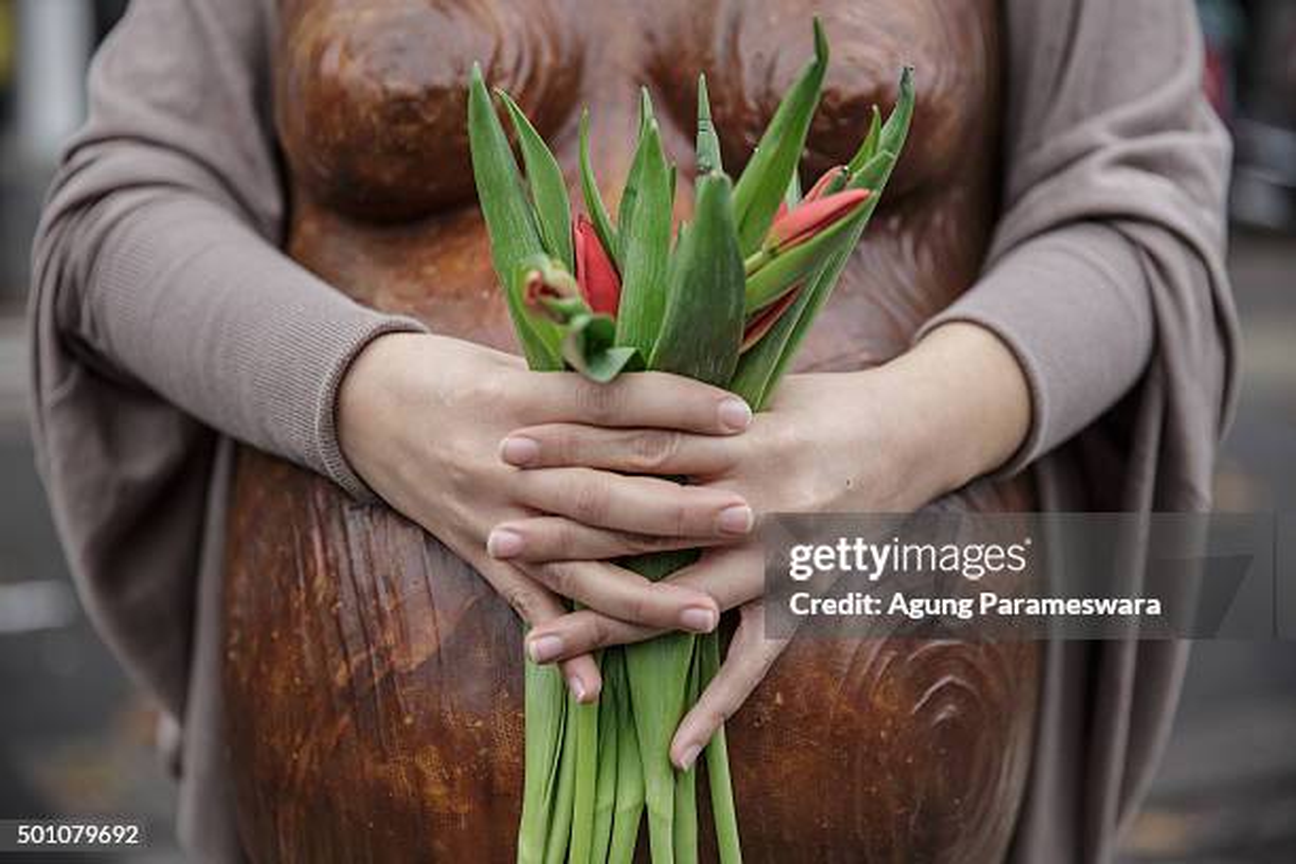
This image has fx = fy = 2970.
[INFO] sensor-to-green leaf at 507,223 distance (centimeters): 102.0
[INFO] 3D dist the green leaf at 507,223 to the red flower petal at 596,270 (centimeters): 3.7
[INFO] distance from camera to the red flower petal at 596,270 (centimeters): 100.8
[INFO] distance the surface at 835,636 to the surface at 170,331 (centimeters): 28.0
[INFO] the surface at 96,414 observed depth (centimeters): 121.1
